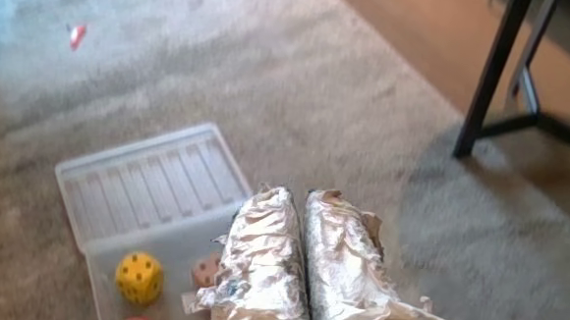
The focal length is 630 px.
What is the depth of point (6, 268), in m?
0.906
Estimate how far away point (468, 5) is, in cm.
130.5
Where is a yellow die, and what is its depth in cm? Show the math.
Location: (139, 271)
Edges: (134, 302), (144, 252)
Apparent size = sqrt((144 - 134)**2 + (302 - 252)**2) = 51 px
True size ~ 6.8 cm
Distance = focal length * true size / apparent size = 630 * 6.8 / 51 = 84.0 cm
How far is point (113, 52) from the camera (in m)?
1.195
